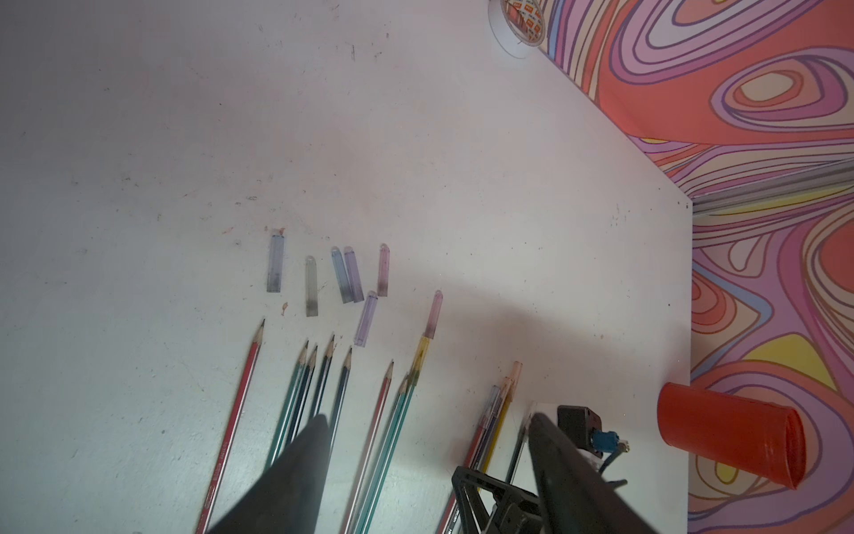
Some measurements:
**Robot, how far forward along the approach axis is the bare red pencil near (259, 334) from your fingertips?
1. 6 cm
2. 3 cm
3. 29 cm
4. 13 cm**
4. 13 cm

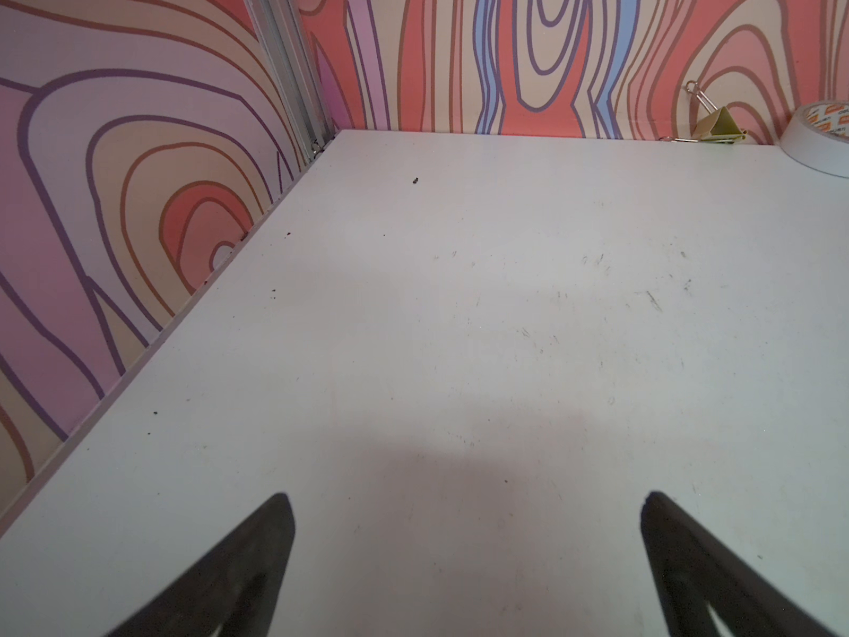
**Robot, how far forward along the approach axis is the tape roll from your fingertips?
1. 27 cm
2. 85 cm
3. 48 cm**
1. 27 cm

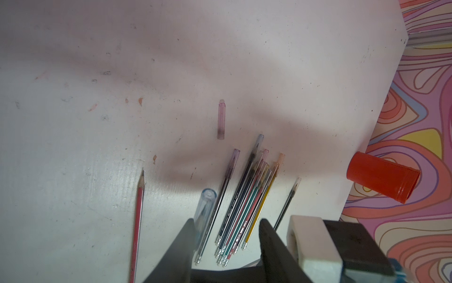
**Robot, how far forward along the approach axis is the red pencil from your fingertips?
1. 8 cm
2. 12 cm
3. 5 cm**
1. 8 cm

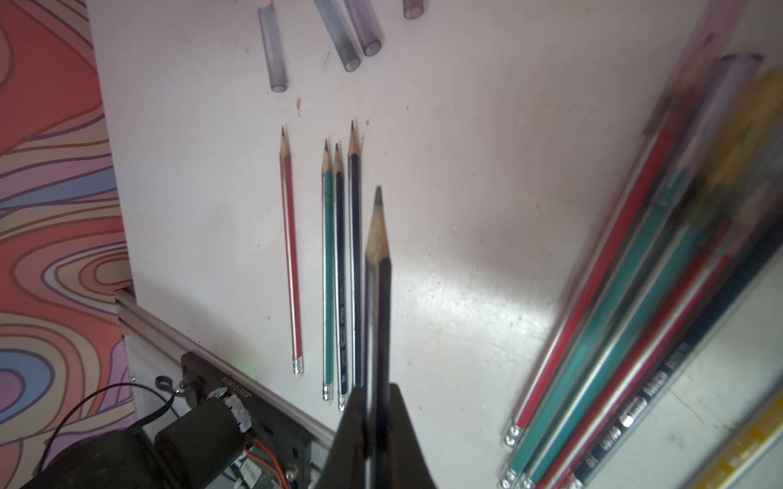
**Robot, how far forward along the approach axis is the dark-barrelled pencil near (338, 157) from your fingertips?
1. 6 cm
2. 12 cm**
2. 12 cm

